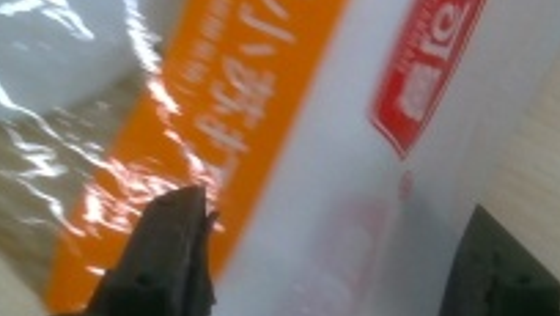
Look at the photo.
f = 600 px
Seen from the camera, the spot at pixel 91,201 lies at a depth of 12 cm.
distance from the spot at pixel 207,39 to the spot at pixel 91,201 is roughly 4 cm
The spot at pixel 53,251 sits 12 cm from the camera.
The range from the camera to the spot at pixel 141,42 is 13 cm.
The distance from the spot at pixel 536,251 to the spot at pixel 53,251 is 10 cm.
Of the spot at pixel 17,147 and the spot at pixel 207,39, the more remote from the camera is the spot at pixel 17,147.
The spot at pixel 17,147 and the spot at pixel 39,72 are 2 cm apart.
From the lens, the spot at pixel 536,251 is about 13 cm away.
